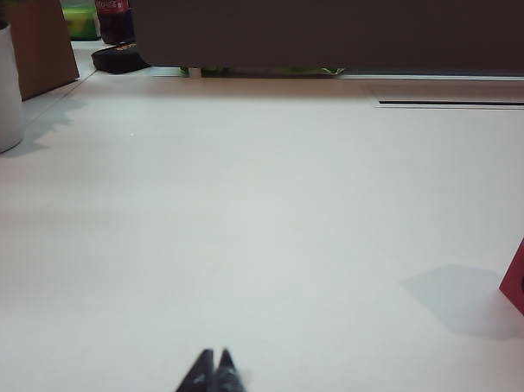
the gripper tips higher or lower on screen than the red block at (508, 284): Lower
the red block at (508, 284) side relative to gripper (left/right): Right
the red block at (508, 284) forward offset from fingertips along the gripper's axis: 16.8 centimetres
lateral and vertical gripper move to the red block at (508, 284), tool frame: Right 19.7 centimetres, then down 11.4 centimetres
